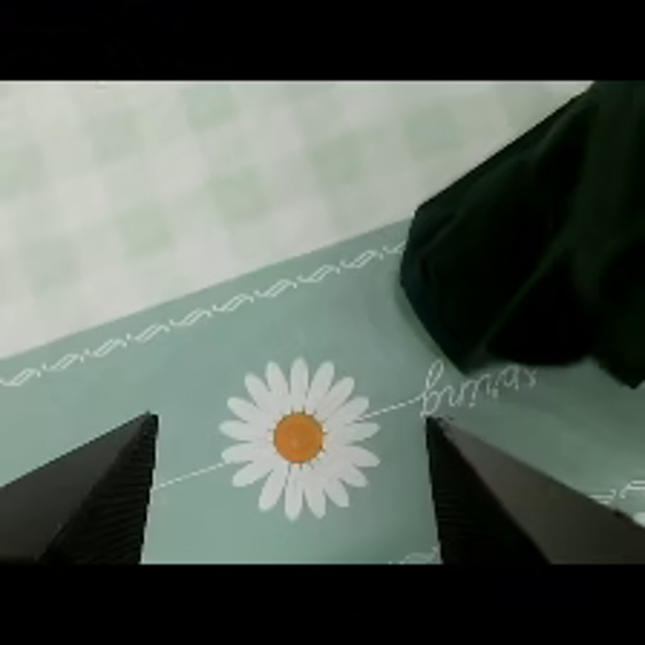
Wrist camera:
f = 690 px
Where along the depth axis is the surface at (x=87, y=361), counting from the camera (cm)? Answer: 53.1 cm.
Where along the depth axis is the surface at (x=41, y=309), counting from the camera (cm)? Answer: 53.4 cm.
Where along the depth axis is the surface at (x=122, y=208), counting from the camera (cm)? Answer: 53.7 cm.
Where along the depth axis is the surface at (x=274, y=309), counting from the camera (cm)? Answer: 53.1 cm.
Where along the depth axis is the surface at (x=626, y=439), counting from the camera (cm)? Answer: 51.9 cm.
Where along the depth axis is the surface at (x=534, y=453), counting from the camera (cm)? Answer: 52.0 cm.
